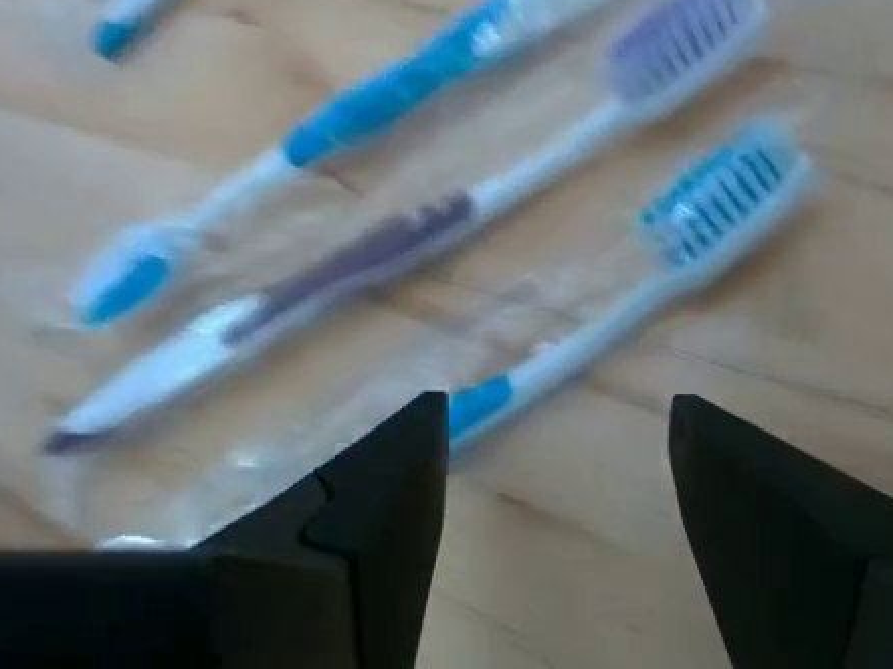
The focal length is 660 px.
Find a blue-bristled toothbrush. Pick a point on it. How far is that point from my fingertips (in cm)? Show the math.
Where the fingertips would meet: pixel (561, 419), depth: about 10.9 cm
Blue-bristled toothbrush: pixel (742, 190), depth: about 11.4 cm
Forward = object depth - fingertip depth = 11.4 - 10.9 = 0.5 cm
Right of the fingertips: about 3.2 cm
Down from the fingertips: about -3.9 cm
Straight-line distance = sqrt(forward^2 + right^2 + down^2) = sqrt(0.5^2 + 3.2^2 + (-3.9)^2) = 5.1 cm
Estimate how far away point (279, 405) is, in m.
0.146
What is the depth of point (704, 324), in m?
0.118
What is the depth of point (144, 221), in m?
0.177
